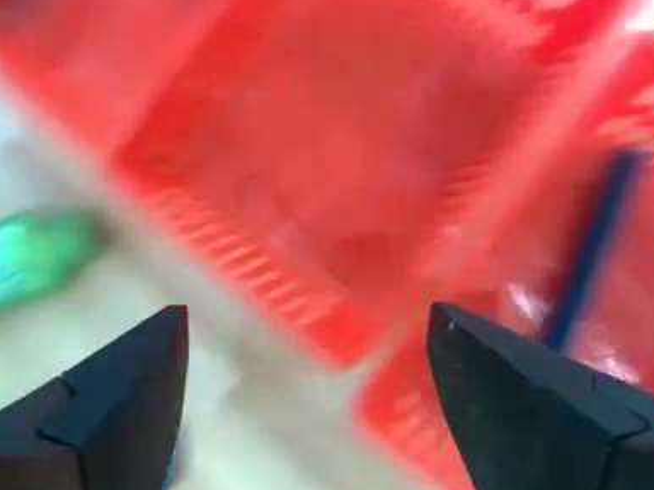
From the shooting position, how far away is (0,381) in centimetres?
24.2

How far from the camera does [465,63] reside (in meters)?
0.234

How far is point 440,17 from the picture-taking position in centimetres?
23.5

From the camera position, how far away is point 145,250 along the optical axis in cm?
24.1

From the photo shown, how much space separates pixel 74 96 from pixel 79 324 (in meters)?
0.100

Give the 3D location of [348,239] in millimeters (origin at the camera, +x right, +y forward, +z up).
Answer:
(8, 234, 3)

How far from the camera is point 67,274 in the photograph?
23.0 cm

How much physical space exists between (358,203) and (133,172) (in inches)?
3.62

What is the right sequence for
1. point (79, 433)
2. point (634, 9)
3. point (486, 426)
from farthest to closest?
point (634, 9) > point (486, 426) > point (79, 433)

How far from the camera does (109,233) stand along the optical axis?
24.2 centimetres

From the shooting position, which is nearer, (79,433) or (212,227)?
(79,433)

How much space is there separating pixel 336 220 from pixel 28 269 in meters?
0.131

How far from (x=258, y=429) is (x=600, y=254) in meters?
0.152

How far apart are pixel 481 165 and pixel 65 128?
15.8cm

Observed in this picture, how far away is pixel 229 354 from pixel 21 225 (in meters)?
0.103

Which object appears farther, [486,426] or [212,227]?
[212,227]

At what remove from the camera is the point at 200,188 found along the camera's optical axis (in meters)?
0.232

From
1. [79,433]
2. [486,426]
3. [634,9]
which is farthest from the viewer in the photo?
[634,9]

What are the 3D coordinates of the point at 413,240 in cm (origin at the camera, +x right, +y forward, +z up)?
(3.4, 23.1, 0.2)

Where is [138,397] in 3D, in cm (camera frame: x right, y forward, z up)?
(-2.5, 7.2, -2.0)

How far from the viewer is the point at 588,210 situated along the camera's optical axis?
0.224 metres

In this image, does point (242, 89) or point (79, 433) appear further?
point (242, 89)

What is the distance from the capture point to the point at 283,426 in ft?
0.764
